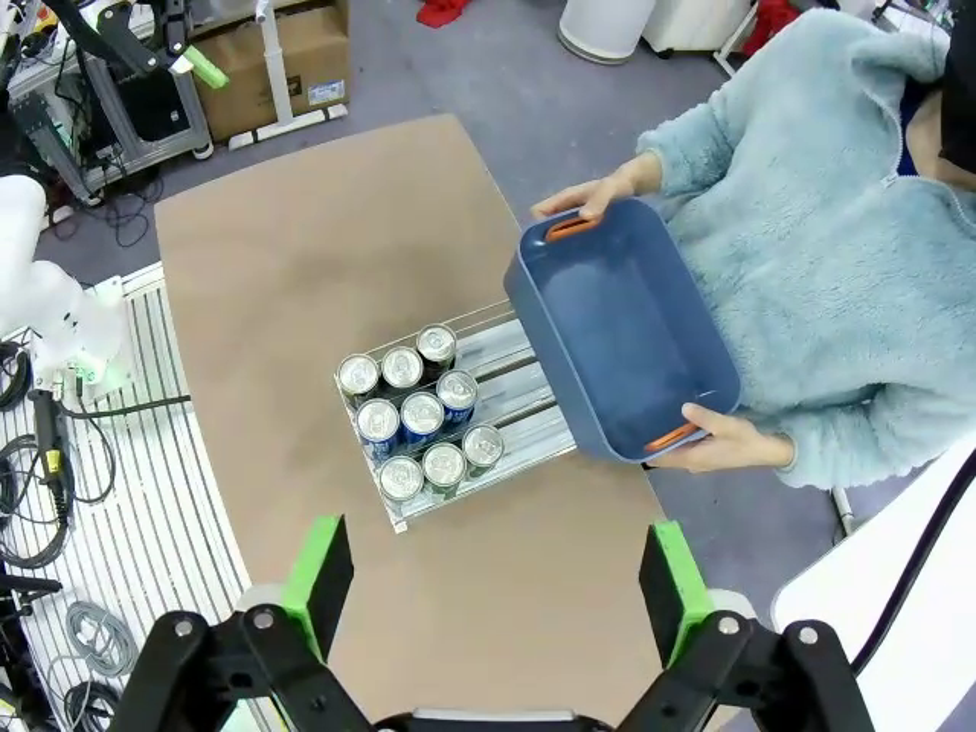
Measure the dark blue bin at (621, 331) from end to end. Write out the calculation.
True span ≈ 29.0 cm
Endpoints: (567, 213), (674, 446)
Apparent span = √((674 - 567)² + (446 - 213)²) = 256 px
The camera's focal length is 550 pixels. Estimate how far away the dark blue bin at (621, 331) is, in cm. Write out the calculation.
Depth = focal length · true span / apparent span = 550 · 29.0 / 256 = 62.3 cm
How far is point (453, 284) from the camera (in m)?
0.86
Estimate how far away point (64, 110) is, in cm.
152.6
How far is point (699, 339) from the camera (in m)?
0.64
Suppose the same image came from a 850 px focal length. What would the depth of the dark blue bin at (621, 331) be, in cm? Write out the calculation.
Depth = focal length · true span / apparent span = 850 · 29.0 / 256 = 96.3 cm
